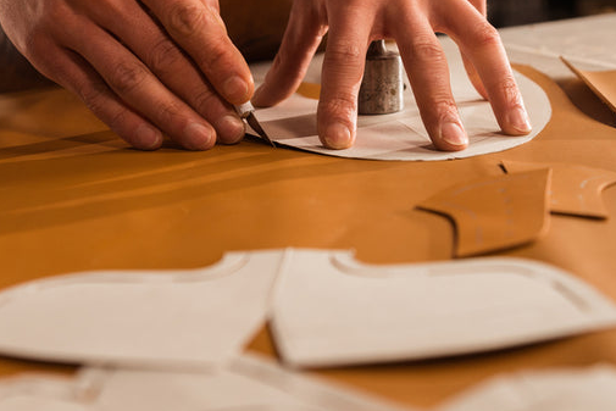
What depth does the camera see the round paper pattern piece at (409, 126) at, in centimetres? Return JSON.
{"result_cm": 64.2}
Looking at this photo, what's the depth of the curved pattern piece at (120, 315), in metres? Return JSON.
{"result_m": 0.404}
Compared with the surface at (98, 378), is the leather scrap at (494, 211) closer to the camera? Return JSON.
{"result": false}
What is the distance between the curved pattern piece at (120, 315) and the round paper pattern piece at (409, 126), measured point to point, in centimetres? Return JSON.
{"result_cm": 28.6}
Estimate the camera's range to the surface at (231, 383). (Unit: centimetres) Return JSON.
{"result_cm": 36.3}
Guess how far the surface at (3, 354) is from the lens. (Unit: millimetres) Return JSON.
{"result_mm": 387}
